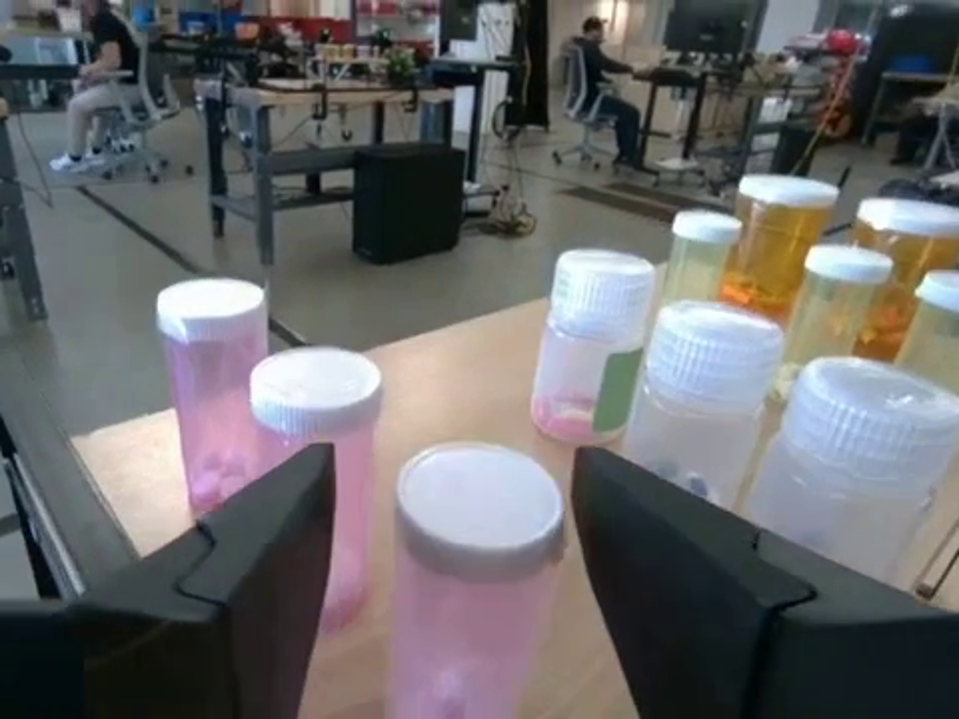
Operator: Hit the pink medicine bottle located at (316, 382) from its right side, as seen in the image: would it move toward the picture's middle?
Robot: no
Operator: Which way would a fan aimed from the pink medicine bottle located at (316, 382) at the small pink bottle located at (476, 492) push the air, left or right as seen by the camera?
Robot: right
Operator: Sweeping upward from the bottom border of the picture, would the pink medicine bottle located at (316, 382) be reached after the small pink bottle located at (476, 492)?
Robot: yes
